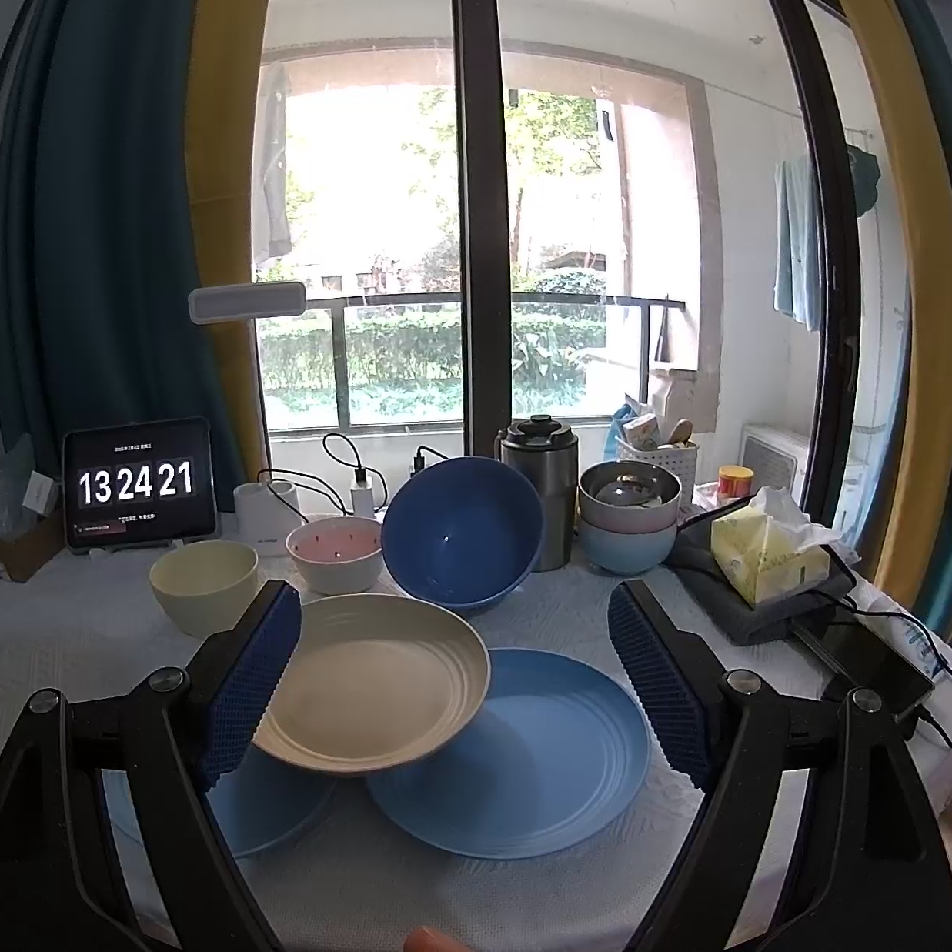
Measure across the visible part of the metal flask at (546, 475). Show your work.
Physical size: about 15.5 cm
Endpoints: (528, 418), (570, 546)
Apparent size = sqrt((570 - 528)^2 + (546 - 418)^2) = 135 px
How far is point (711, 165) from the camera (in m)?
1.813
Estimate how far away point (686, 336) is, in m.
2.152
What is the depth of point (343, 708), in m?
0.304
